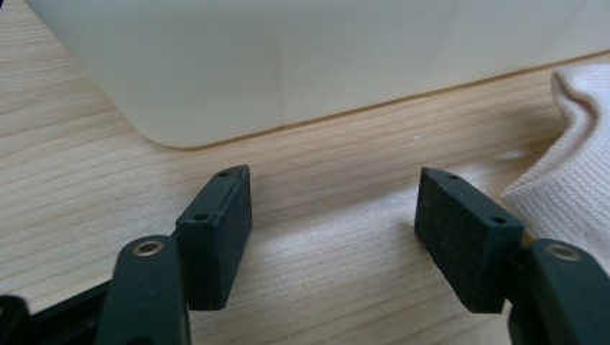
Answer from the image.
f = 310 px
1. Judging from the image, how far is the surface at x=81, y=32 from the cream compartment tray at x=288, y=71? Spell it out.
Five centimetres
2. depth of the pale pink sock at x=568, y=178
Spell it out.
Eight centimetres
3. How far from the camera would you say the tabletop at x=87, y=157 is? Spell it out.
Twelve centimetres
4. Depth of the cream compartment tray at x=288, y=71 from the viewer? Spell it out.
Ten centimetres
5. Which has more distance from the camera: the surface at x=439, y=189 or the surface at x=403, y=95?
The surface at x=403, y=95
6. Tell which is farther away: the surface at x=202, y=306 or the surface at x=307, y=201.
The surface at x=307, y=201
